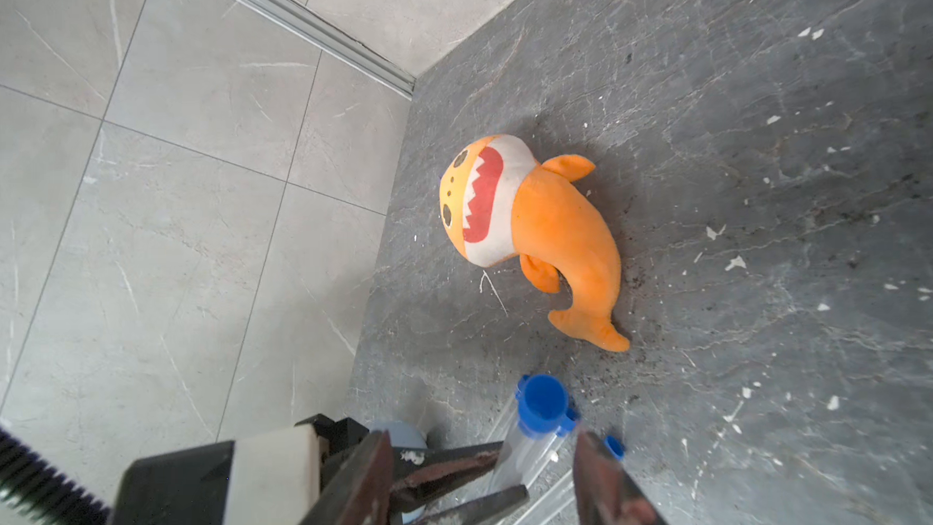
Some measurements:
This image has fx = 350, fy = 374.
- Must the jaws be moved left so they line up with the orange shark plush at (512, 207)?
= No.
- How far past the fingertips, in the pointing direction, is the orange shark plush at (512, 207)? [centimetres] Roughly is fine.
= 22
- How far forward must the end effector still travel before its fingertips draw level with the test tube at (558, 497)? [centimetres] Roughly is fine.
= 11
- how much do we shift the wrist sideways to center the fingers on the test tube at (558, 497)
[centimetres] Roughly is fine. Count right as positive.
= 6
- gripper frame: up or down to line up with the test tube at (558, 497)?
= down
